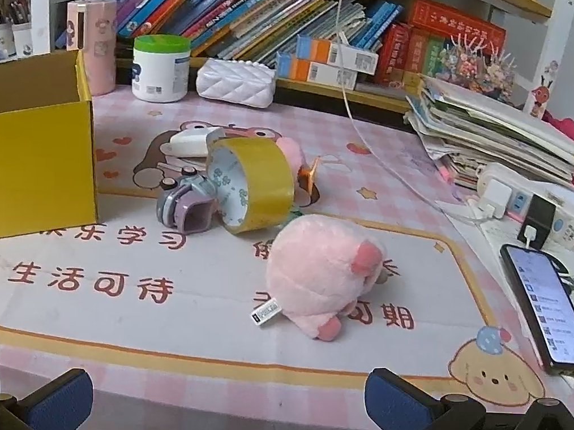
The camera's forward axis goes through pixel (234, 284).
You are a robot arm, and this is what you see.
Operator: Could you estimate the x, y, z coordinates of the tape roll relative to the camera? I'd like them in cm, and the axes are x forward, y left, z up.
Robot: (33.8, -1.9, 8.0)
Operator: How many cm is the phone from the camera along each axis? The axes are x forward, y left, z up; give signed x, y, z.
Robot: (32.0, -31.6, -4.3)
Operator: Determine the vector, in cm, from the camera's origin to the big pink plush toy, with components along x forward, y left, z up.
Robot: (26.9, -6.4, 0.6)
